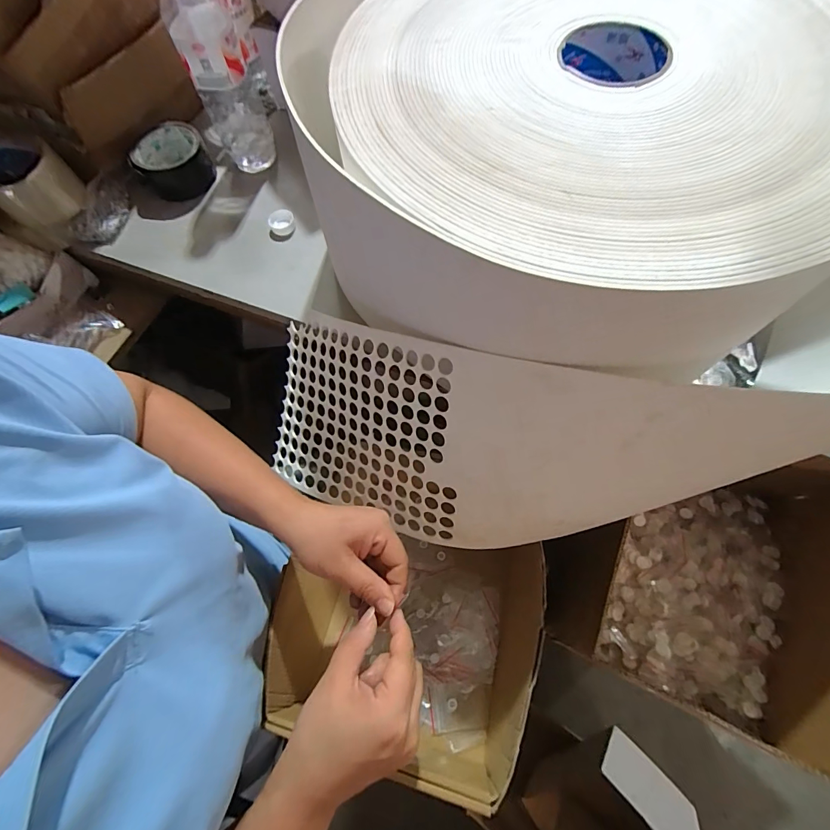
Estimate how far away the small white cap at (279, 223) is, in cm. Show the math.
Edge pixels: (281, 208), (281, 237)
Actual size ≈ 3.6 cm
Apparent size = 237 − 208 = 29 px
Focal length ≈ 410 px
Depth = focal length × actual size ÷ apparent size = 410 × 3.6 ÷ 29 = 50.9 cm
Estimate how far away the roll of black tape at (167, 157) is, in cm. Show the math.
Edge pixels: (153, 129), (198, 197)
Actual size ≈ 11.2 cm
Apparent size = √((198 − 153)² + (197 − 129)²) = 82 px
Depth = focal length × actual size ÷ apparent size = 410 × 11.2 ÷ 82 = 56.0 cm
